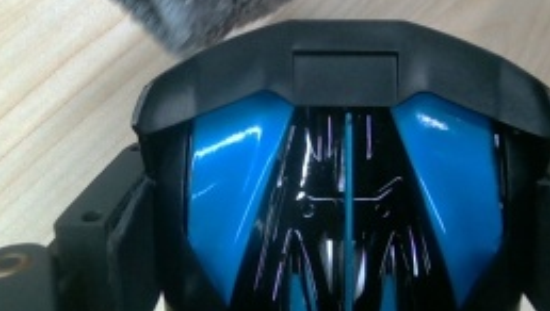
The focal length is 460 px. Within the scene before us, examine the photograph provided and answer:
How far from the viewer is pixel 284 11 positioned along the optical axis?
0.207 metres

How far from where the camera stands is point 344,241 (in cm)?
7.1

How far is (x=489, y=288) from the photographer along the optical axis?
7.2 centimetres

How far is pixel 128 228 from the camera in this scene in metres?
0.066

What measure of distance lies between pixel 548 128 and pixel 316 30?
0.039 metres

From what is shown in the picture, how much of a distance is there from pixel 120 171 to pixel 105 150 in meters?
0.116

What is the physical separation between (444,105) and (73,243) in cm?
5.8

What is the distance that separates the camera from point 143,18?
0.378ft

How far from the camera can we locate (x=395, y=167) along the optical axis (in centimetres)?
7.2

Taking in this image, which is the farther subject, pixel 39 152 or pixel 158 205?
pixel 39 152

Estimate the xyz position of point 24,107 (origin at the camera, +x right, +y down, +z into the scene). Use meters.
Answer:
(-0.102, -0.020, 0.189)

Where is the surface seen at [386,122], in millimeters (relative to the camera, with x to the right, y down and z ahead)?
(17, -5, 72)

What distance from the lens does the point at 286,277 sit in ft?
0.238

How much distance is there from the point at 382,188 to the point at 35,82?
17.2 centimetres

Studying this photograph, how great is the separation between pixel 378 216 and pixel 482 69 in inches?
1.10

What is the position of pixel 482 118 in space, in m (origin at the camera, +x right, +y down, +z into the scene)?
(0.033, -0.006, 0.071)

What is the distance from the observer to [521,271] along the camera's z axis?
75 mm

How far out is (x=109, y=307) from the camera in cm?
6.4
